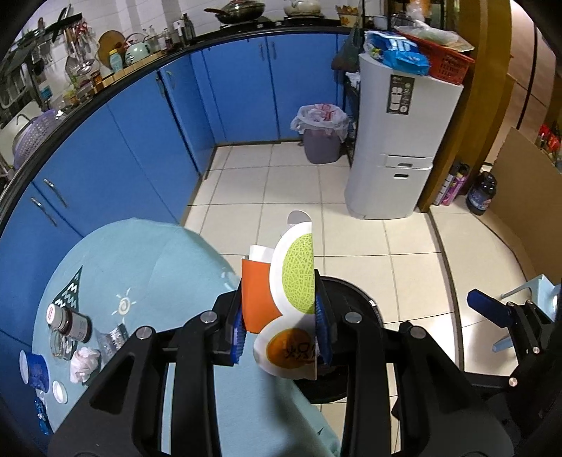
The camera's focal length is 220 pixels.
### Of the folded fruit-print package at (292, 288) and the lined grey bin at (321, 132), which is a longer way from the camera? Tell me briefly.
Farther: the lined grey bin

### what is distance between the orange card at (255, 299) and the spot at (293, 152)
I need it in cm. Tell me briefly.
About 136.9 centimetres.

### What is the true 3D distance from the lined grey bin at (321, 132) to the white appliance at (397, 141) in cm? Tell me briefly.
~51.3 centimetres

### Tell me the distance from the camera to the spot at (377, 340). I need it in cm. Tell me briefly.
Roughly 6.1 centimetres from the viewpoint.

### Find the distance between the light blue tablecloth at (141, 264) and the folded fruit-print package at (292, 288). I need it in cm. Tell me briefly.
~26.2 centimetres

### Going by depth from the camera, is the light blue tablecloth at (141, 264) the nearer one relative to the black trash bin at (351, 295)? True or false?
true

